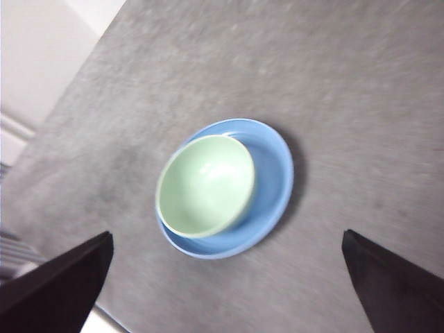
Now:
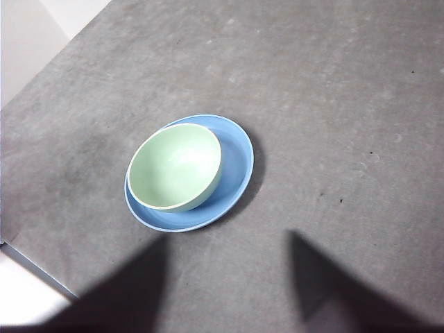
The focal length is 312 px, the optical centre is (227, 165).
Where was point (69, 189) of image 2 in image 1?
[105, 208]
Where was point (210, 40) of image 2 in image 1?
[235, 25]
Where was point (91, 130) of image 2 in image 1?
[122, 142]
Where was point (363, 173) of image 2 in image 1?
[430, 177]
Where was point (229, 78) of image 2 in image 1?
[259, 68]
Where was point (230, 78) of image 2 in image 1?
[260, 69]
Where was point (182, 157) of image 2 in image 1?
[213, 168]
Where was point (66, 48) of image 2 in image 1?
[92, 55]
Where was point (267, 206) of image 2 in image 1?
[313, 223]
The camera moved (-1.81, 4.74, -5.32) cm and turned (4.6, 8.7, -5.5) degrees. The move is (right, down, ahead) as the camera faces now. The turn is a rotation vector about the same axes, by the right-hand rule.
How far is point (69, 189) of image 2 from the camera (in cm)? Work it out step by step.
In image 1: (105, 208)
Lens distortion: small
Corrected for the turn = (105, 208) rotated by (-4.6, -8.7, 5.5) degrees = (39, 223)
Shift in y = 223 - 189 = 34 px
Pixels from centre = 223 - 165 = 58 px
Depth = (focal length · move down - pixels from centre · move ahead) / shift = (312 · 4.74 - 58 · (-5.32)) / 34 = (1478.88 - (-308.56)) / 34 = 1787.44 / 34 = 52.6 cm
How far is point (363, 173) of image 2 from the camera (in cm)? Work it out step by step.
In image 1: (430, 177)
Lens distortion: small
Corrected for the turn = (430, 177) rotated by (-4.6, -8.7, 5.5) degrees = (367, 216)
Shift in y = 216 - 173 = 43 px
Pixels from centre = 216 - 165 = 51 px
Depth = (focal length · move down - pixels from centre · move ahead) / shift = (312 · 4.74 - 51 · (-5.32)) / 43 = (1478.88 - (-271.32)) / 43 = 1750.2 / 43 = 40.7 cm
